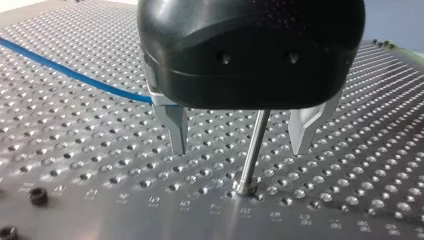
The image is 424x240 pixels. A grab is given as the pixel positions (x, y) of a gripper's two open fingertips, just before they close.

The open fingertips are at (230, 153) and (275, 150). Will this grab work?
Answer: Yes

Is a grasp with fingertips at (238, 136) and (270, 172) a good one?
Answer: Yes

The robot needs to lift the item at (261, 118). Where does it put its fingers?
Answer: [[247, 142], [261, 165]]

